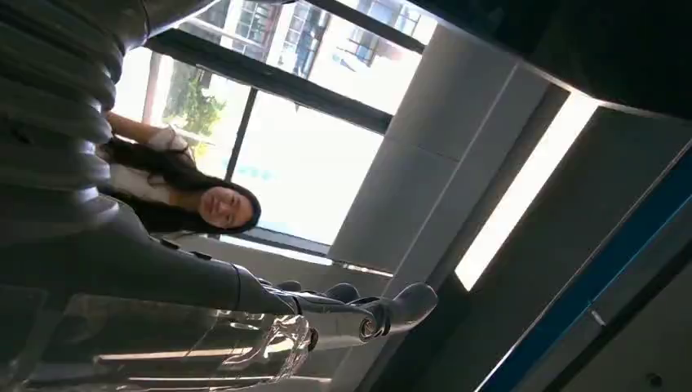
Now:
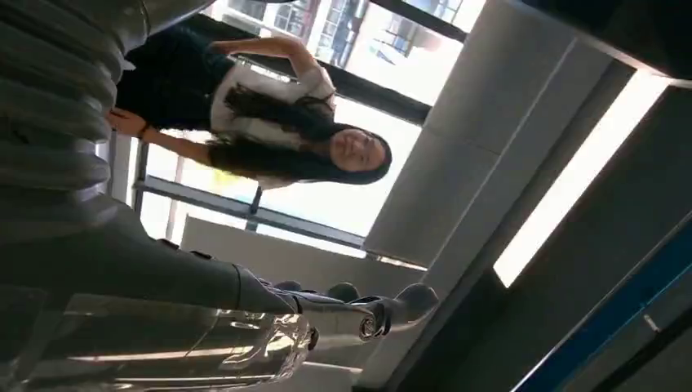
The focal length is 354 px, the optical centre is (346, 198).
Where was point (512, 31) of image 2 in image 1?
[468, 44]
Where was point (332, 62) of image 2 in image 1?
[296, 70]
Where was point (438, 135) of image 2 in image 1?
[400, 144]
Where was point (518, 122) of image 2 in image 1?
[476, 131]
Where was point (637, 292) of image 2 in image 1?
[584, 290]
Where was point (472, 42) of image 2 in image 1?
[431, 53]
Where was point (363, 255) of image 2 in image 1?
[329, 263]
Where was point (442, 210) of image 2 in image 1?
[406, 216]
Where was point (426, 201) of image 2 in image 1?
[390, 207]
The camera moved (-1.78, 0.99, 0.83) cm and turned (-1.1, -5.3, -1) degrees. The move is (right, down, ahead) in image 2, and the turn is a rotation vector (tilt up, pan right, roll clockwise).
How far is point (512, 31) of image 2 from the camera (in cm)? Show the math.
Match in image 1: (468, 44)
Lens distortion: small
Without the rotation = (468, 44) rotated by (1.1, 5.3, 1) degrees = (510, 32)
Parallax in x = 510 - 512 = -2 px, too small to triangulate
Estimated depth ~ 237.6 cm
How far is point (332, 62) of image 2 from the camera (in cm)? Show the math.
Match in image 1: (296, 70)
Lens distortion: small
Without the rotation = (296, 70) rotated by (1.1, 5.3, 1) degrees = (331, 63)
Parallax in x = 331 - 332 = -1 px, too small to triangulate
Estimated depth ~ 261.7 cm
